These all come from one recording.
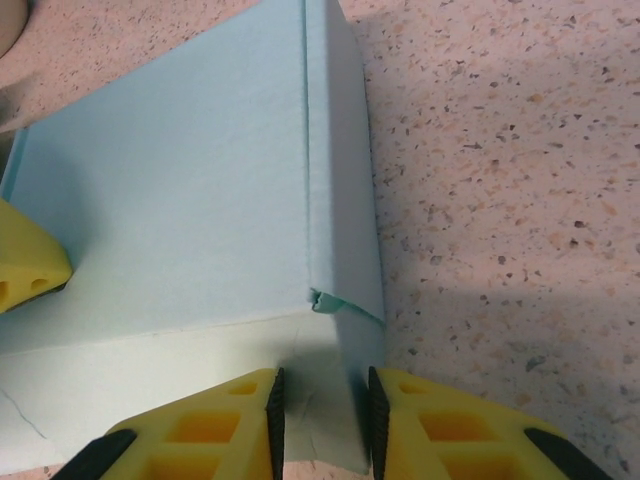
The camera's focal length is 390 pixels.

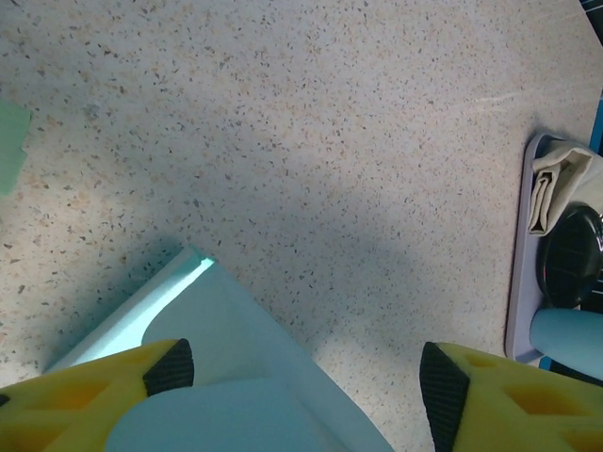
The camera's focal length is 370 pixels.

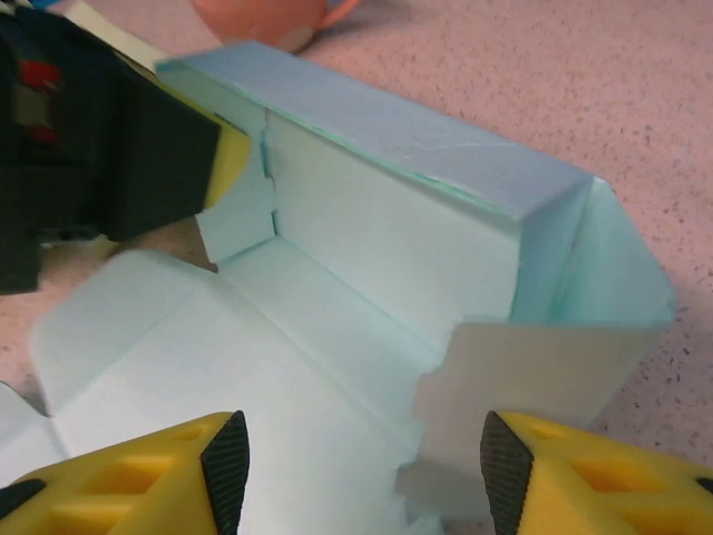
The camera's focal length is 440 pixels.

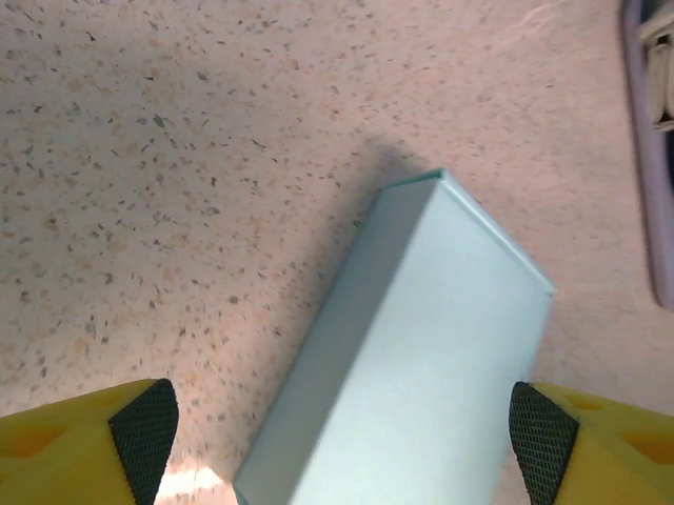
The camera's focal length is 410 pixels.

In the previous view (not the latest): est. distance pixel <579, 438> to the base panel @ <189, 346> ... 17.8 cm
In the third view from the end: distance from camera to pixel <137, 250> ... 20.6 cm
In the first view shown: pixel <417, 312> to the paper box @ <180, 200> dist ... 7.6 cm
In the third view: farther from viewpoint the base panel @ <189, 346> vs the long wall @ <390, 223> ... the base panel
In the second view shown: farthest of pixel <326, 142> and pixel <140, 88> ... pixel <326, 142>
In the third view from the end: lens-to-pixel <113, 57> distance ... 19.1 cm
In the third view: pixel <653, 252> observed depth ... 20.8 cm
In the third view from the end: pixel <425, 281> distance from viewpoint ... 36.5 cm
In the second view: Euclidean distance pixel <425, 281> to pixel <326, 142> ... 18.1 cm
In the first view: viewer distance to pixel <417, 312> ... 11.4 cm
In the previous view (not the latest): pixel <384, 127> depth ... 11.6 cm
